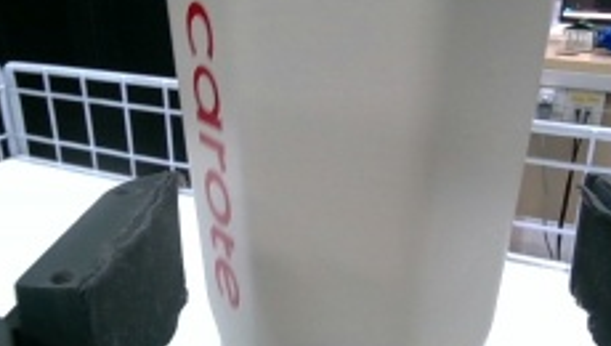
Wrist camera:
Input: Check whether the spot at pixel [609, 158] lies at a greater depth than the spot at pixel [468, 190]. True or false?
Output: True.
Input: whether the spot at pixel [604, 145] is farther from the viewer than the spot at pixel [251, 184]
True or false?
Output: True.
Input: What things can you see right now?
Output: I can see a pale container with red lettering, my dark gripper fingers, a white wire grid fence, and part of a desk in the background.
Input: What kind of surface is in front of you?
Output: A plain white surface
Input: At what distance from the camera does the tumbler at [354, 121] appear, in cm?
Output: It's 9.9 centimetres away.
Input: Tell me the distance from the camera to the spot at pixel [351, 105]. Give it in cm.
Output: Around 9.7 centimetres.
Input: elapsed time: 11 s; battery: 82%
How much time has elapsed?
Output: 11 seconds have elapsed.
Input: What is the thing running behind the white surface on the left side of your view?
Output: It is a white wire grid fence.
